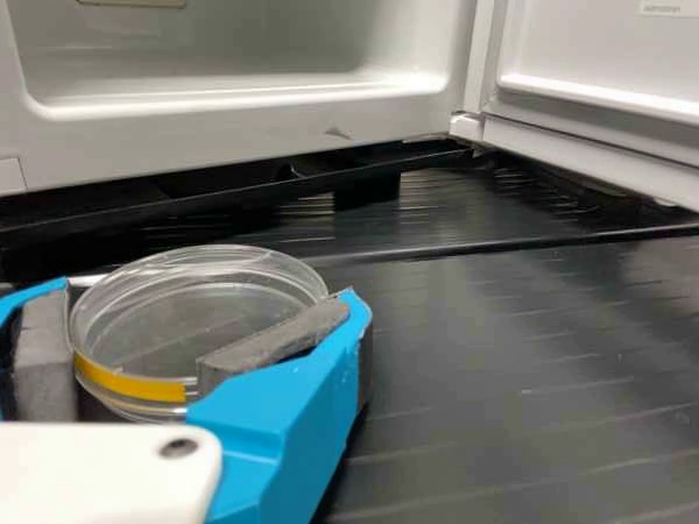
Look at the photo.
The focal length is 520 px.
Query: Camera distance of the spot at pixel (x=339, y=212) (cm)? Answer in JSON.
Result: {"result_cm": 34.9}
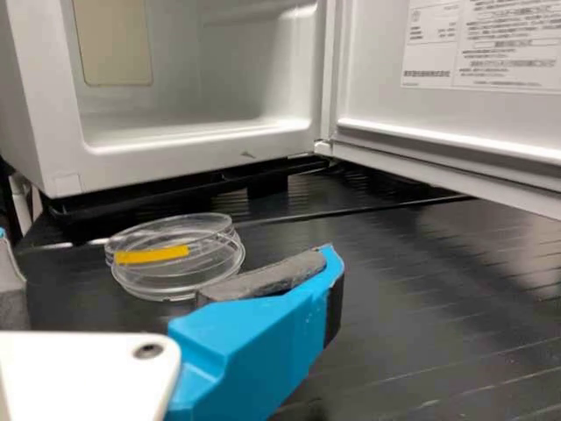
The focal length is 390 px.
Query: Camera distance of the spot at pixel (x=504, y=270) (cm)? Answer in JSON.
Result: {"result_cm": 28.6}
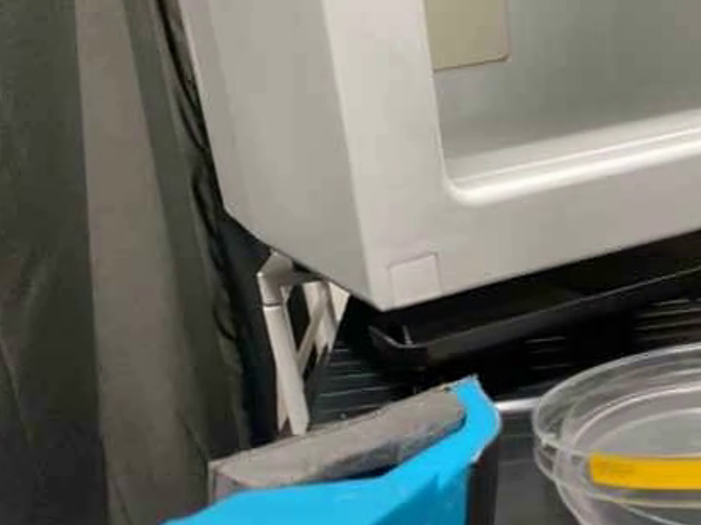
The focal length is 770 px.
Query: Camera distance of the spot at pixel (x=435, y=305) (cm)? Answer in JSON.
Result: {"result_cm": 28.5}
